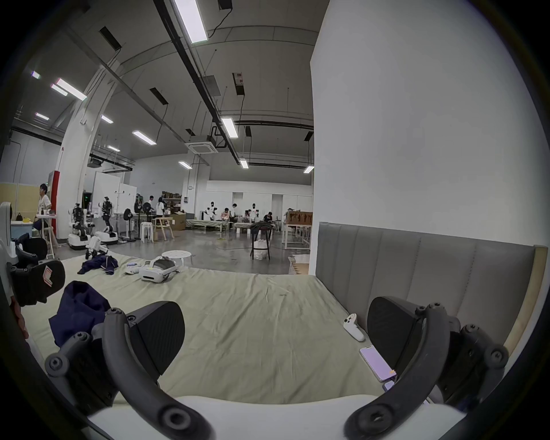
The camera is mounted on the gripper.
Estimate the distance between the camera and pixel <234, 210>. Report lengths in meters. A rough figure will do. Tell me briefly. Answer: Somewhere near 7.2 m.
Estimate the distance between the camera and pixel <381, 288>. Report lengths in meters. A rough figure will do. Tell me briefly. Answer: Somewhere near 0.4 m.
Estimate the distance between the camera and pixel <137, 245>. Report lengths in meters. A rough figure will do. Tell me briefly. Answer: Somewhere near 3.0 m.
Estimate the distance between the camera and pixel <176, 284>. Report lengths in meters. A rough figure will do. Tell me briefly. Answer: Somewhere near 0.7 m.
Estimate the distance between the camera and pixel <196, 288>. Report lengths in meters. A rough figure will do. Tell me briefly. Answer: Somewhere near 0.7 m.
Estimate the distance between the camera and pixel <291, 272>. Report lengths in meters. A rough figure will do. Tell me briefly. Answer: Somewhere near 2.5 m.
What distance separates pixel <200, 252> from the camera in meters? A rough figure will do. Tell me briefly. Answer: 3.4 m.
How far would I have to move to get from pixel <200, 252> to pixel <196, 288> in a straight line in meters? A rough figure will do. Tell me briefly. Answer: Best guess: 3.0 m.
